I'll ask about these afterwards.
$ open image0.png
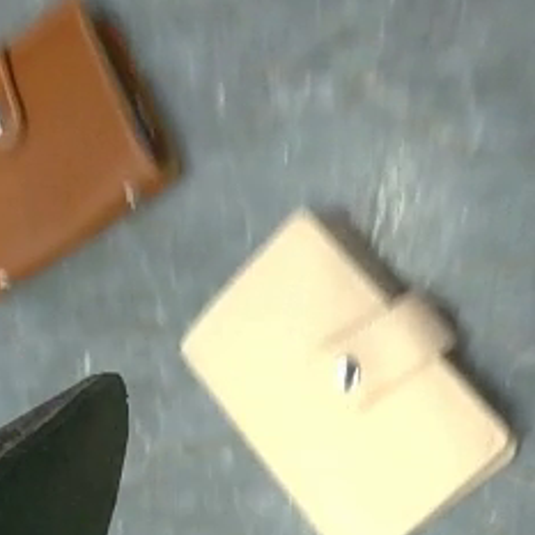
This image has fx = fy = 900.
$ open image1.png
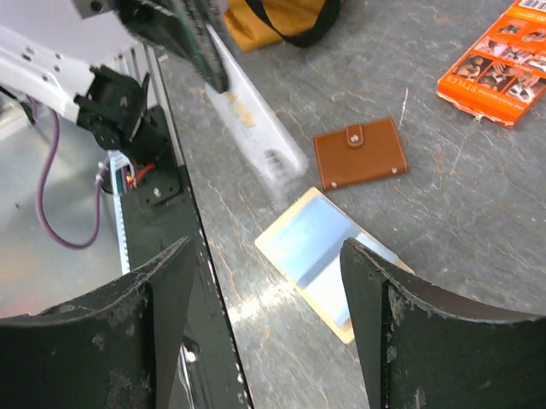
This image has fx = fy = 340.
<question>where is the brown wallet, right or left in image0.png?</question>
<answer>left</answer>
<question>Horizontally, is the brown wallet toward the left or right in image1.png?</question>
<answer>right</answer>
